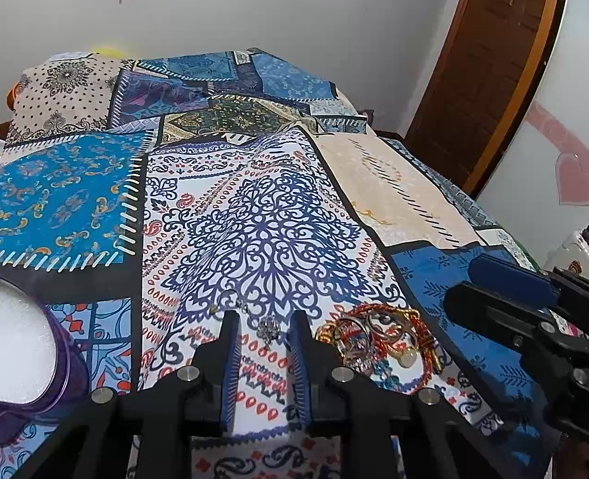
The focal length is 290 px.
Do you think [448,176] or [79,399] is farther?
[448,176]

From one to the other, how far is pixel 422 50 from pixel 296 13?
1.021 metres

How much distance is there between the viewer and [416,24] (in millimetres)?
1395

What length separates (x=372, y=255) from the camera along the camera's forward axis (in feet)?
0.575

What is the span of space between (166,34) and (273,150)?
1259mm

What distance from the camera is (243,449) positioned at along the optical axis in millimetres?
83

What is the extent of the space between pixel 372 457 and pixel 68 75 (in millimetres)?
631

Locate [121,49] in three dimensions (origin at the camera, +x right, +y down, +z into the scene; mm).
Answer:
(-757, -888, 910)

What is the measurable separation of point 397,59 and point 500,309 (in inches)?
80.57

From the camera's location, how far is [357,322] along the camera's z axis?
13.8 centimetres

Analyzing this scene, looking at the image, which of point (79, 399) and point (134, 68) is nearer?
point (79, 399)

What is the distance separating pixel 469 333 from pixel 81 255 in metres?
0.256

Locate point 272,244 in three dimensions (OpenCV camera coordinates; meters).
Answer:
(-0.012, 0.003, 0.158)

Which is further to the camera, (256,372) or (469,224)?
(469,224)

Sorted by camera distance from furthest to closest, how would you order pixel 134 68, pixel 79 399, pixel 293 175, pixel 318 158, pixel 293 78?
pixel 293 78 → pixel 134 68 → pixel 318 158 → pixel 293 175 → pixel 79 399

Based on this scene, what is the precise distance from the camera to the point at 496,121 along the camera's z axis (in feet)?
4.159

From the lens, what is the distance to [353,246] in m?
0.181

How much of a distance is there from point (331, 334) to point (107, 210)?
189 millimetres

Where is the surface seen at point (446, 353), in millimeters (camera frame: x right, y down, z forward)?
(79, 57, 124)

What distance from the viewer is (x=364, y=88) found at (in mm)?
1688

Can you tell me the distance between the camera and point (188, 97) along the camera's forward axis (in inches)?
20.49

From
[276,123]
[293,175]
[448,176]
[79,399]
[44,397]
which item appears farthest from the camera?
[448,176]

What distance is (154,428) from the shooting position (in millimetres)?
52
